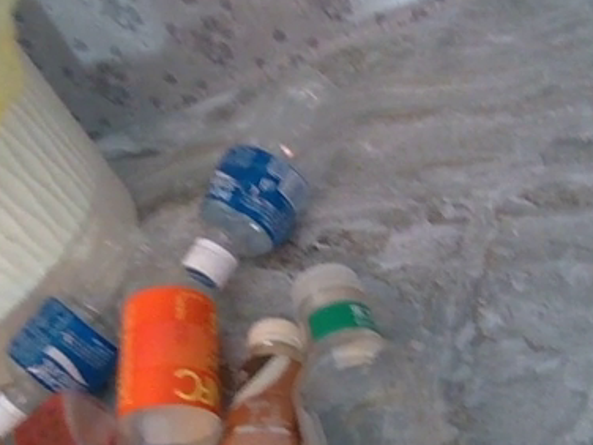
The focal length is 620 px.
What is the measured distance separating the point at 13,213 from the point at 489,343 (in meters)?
0.29

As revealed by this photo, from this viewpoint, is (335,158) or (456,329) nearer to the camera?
(456,329)

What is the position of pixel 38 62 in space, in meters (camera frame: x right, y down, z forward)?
(-0.246, -0.152, 0.589)

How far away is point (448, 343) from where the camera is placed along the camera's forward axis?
33.6 cm

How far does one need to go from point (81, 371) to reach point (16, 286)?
0.07 m

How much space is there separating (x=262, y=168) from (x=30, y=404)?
21.1 centimetres

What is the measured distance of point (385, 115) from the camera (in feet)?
1.55

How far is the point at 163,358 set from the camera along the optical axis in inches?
13.02

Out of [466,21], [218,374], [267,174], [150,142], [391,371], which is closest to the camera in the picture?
[391,371]

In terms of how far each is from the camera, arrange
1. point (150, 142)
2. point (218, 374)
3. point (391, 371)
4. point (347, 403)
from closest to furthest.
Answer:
1. point (347, 403)
2. point (391, 371)
3. point (218, 374)
4. point (150, 142)

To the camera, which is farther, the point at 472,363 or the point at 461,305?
the point at 461,305

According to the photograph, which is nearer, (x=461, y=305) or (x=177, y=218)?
(x=461, y=305)

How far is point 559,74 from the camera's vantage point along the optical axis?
1.415 feet

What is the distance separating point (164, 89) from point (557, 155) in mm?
379

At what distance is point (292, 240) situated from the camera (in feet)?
1.41

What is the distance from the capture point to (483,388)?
31.3 centimetres

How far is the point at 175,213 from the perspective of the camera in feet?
1.63

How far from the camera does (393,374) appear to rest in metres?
0.32

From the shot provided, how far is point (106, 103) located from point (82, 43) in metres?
0.07

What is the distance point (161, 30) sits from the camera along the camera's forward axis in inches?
22.39

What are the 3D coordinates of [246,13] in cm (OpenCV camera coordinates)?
(-4.4, -18.3, 55.9)

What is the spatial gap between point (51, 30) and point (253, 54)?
0.18 m

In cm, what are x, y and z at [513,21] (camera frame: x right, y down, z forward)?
(16.3, -15.1, 48.5)
